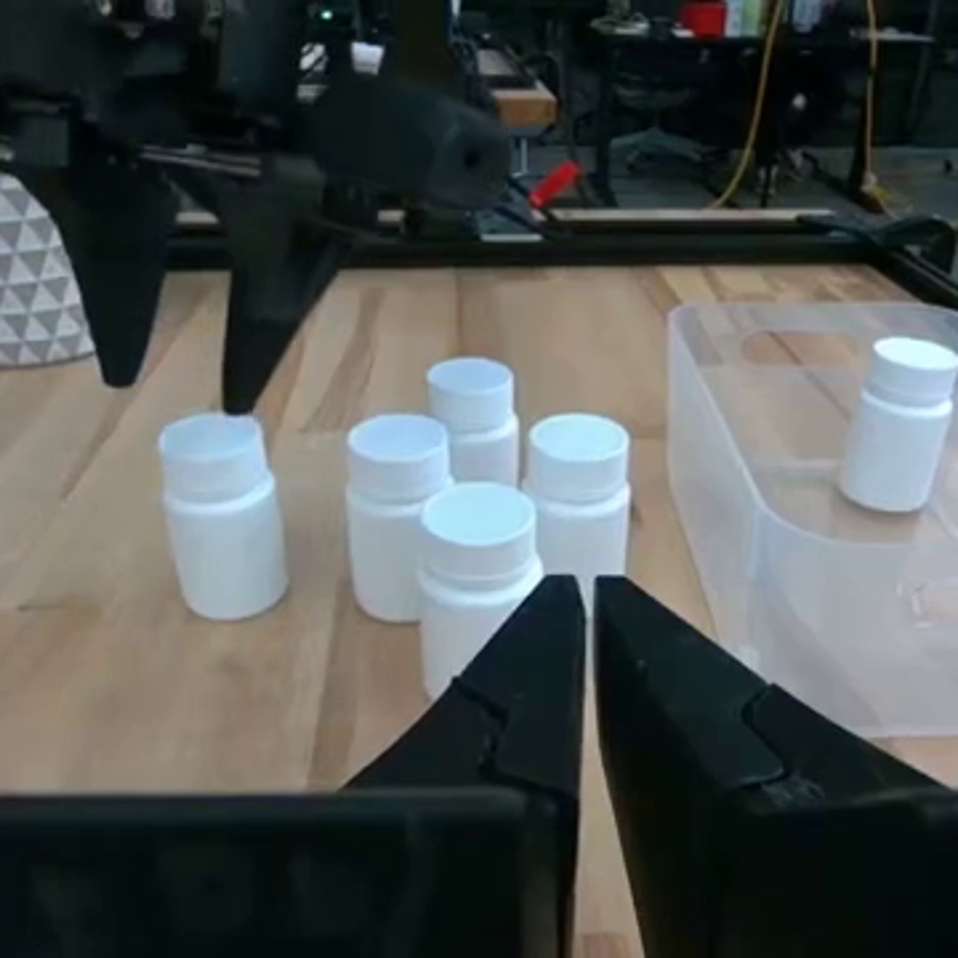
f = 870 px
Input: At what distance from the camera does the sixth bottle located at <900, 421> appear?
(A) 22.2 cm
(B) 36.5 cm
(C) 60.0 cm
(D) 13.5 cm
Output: (B) 36.5 cm
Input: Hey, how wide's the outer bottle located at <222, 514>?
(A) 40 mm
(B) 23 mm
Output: (A) 40 mm
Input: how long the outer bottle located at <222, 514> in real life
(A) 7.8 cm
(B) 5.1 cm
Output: (A) 7.8 cm
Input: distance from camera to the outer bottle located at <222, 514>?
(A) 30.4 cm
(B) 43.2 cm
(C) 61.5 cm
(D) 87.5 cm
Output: (A) 30.4 cm
